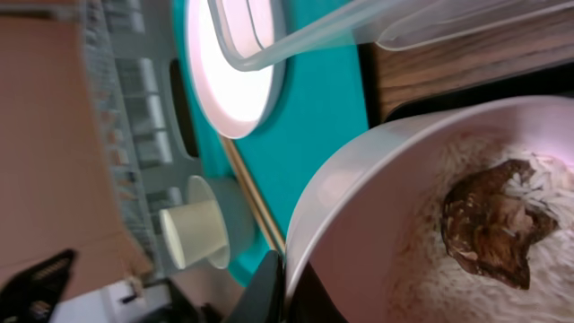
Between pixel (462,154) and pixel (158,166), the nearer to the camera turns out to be pixel (462,154).
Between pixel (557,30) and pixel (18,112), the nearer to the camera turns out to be pixel (557,30).
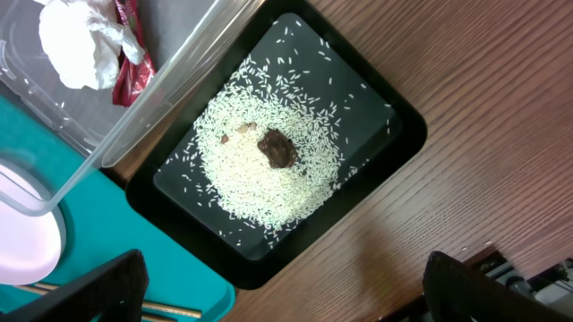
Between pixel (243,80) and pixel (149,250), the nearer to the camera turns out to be pixel (243,80).
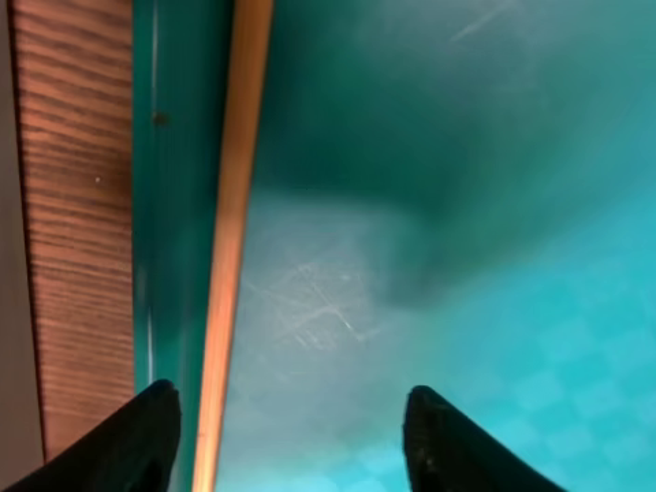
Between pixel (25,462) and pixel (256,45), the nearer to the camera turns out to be pixel (256,45).
